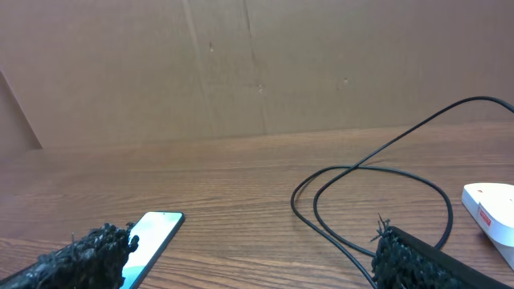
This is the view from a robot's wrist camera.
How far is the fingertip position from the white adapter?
My estimate: 28.7cm.
